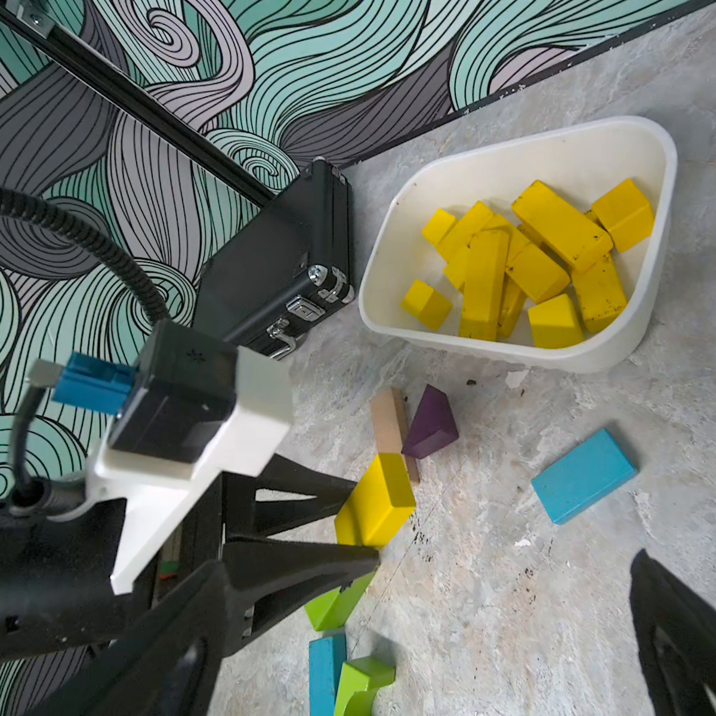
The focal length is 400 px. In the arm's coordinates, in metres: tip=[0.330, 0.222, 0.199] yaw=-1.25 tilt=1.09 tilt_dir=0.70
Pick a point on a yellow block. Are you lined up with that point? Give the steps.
Yellow block: at (379, 505)
Spot straight below the gripper: (616, 590)
Error right in the picture ≈ -0.073 m
Error up in the picture ≈ 0.033 m
Picture right, in the arm's axes = (cos(yaw), sin(yaw)) = (cos(-1.25), sin(-1.25)) = (0.315, -0.949)
Picture up, in the arm's axes = (-sin(yaw), cos(yaw)) = (0.949, 0.315)
Move = error right × picture right + error up × picture up = -0.073 × (0.315, -0.949) + 0.033 × (0.949, 0.315) = (0.008, 0.080) m
Goal = tip + move = (0.330, 0.222) + (0.008, 0.080) = (0.338, 0.302) m
Length of the move = √(0.008² + 0.080²) = 0.080 m
Lined up (within 0.02 m)? 0.080 ≥ 0.02, so no
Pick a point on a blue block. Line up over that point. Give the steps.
Blue block: at (594, 468)
Spot straight below the gripper: (616, 590)
Error right in the picture ≈ 0.004 m
Error up in the picture ≈ 0.063 m
Picture right, in the arm's axes = (cos(yaw), sin(yaw)) = (cos(-1.25), sin(-1.25)) = (0.315, -0.949)
Picture up, in the arm's axes = (-sin(yaw), cos(yaw)) = (0.949, 0.315)
Move = error right × picture right + error up × picture up = 0.004 × (0.315, -0.949) + 0.063 × (0.949, 0.315) = (0.061, 0.016) m
Goal = tip + move = (0.330, 0.222) + (0.061, 0.016) = (0.391, 0.238) m
Length of the move = √(0.061² + 0.016²) = 0.063 m
Lined up before the move (within 0.02 m)? 0.063 ≥ 0.02, so no
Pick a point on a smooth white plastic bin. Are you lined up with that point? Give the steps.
Smooth white plastic bin: at (586, 157)
Spot straight below the gripper: (616, 590)
Error right in the picture ≈ 0.047 m (measured in the arm's xy plane; from this camera angle, the point appears left of the landing spot)
Error up in the picture ≈ 0.265 m
Picture right, in the arm's axes = (cos(yaw), sin(yaw)) = (cos(-1.25), sin(-1.25)) = (0.315, -0.949)
Picture up, in the arm's axes = (-sin(yaw), cos(yaw)) = (0.949, 0.315)
Move = error right × picture right + error up × picture up = 0.047 × (0.315, -0.949) + 0.265 × (0.949, 0.315) = (0.266, 0.039) m
Goal = tip + move = (0.330, 0.222) + (0.266, 0.039) = (0.596, 0.261) m
Length of the move = √(0.266² + 0.039²) = 0.269 m
Lined up (within 0.02 m)? 0.269 ≥ 0.02, so no
